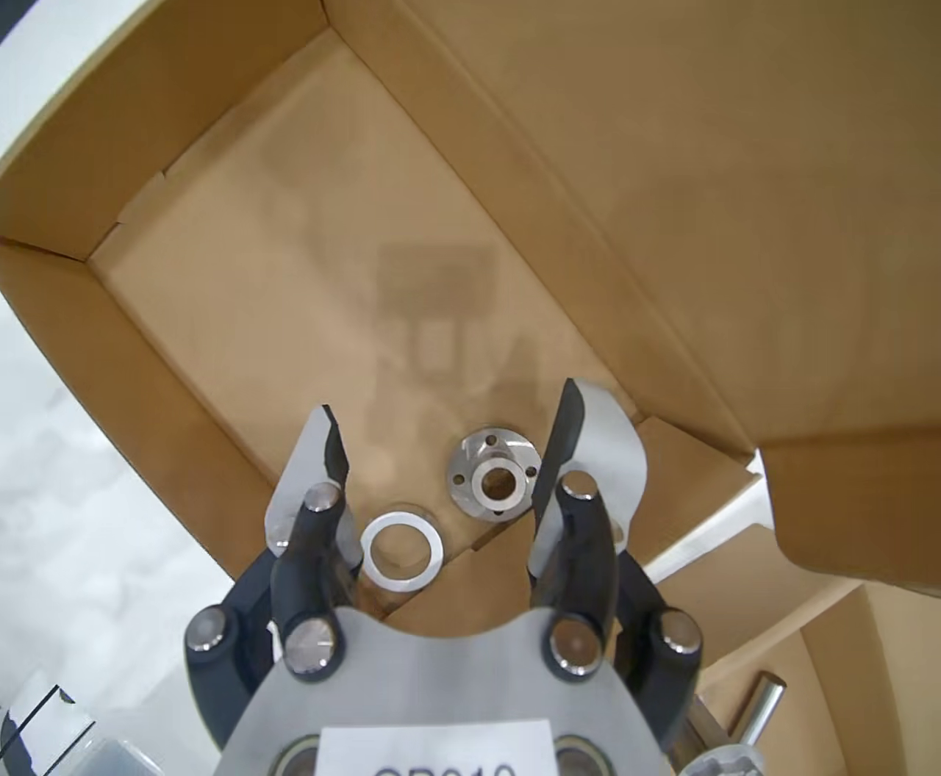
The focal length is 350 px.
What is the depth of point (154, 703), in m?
0.225
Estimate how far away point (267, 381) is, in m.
0.217
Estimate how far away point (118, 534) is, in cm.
21.9
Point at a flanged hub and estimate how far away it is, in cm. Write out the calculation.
Pixel: (472, 458)
Edge pixels: (480, 520), (503, 428)
Apparent size = √((503 − 480)² + (520 − 428)²) = 95 px
True size ≈ 6.0 cm
Distance = focal length × true size ÷ apparent size = 350 × 6.0 ÷ 95 = 22.1 cm
